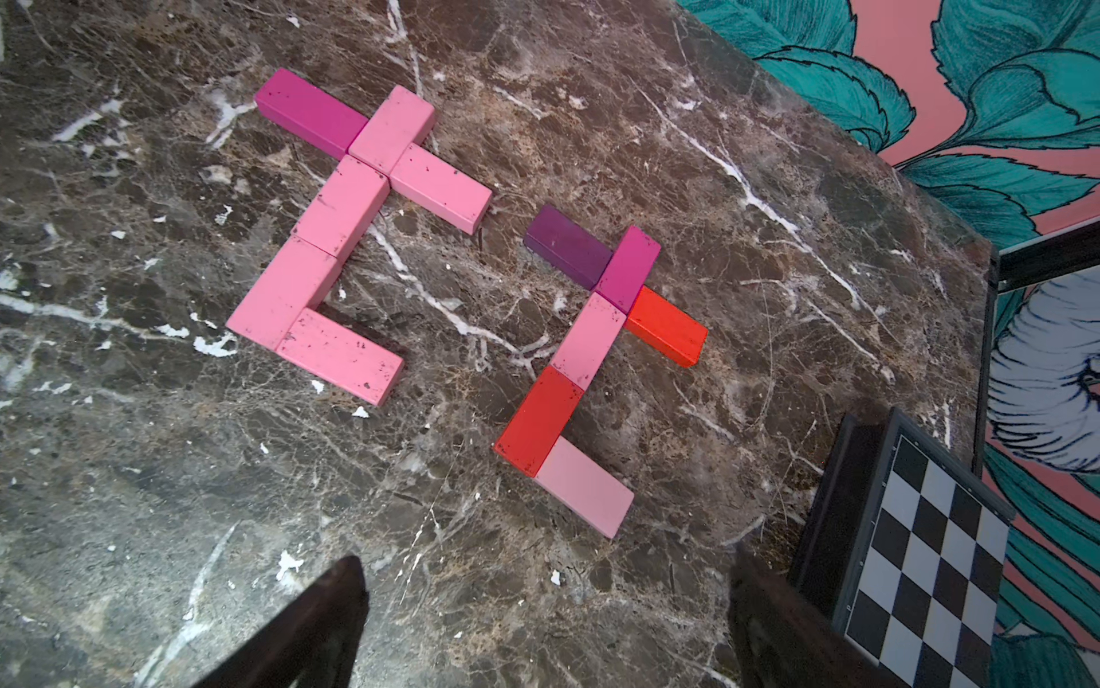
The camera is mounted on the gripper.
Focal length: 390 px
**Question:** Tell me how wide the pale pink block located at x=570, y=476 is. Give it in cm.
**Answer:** Just about 3.0 cm.

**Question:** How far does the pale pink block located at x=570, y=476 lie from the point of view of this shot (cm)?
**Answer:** That's 23.9 cm.

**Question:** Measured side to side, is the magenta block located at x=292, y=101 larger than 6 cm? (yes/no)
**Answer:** no

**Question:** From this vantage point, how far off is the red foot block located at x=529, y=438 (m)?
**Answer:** The red foot block located at x=529, y=438 sits about 0.238 m away.

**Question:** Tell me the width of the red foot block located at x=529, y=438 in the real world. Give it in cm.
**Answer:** That'd be about 3.0 cm.

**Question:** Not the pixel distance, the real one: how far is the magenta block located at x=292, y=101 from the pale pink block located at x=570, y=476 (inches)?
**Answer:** roughly 11.0 in

